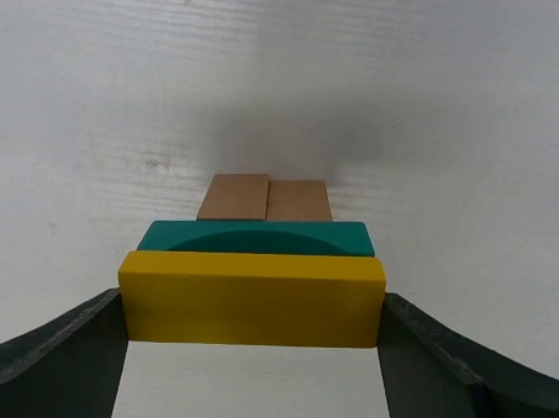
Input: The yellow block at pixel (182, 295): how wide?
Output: About 2.6 cm.
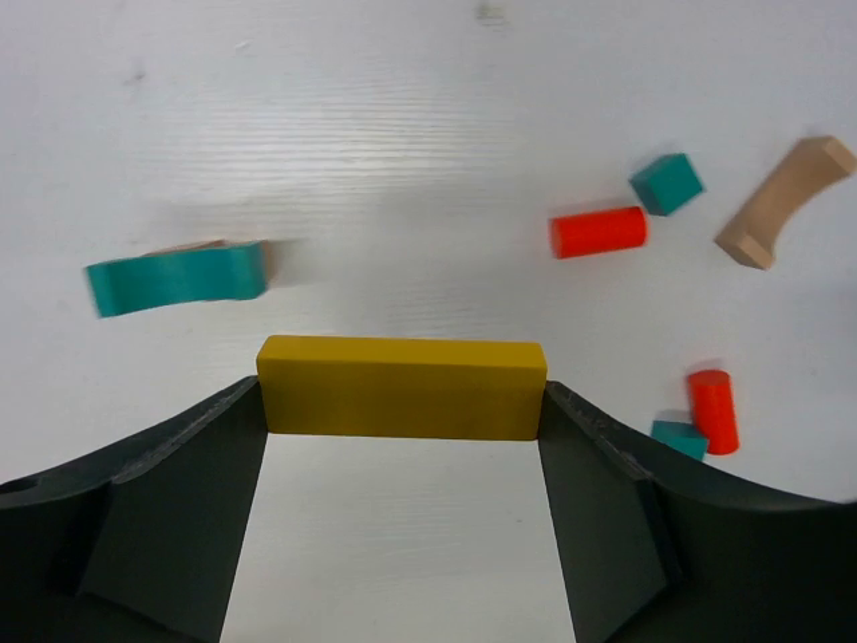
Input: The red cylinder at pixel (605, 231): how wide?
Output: About 2.3 cm.
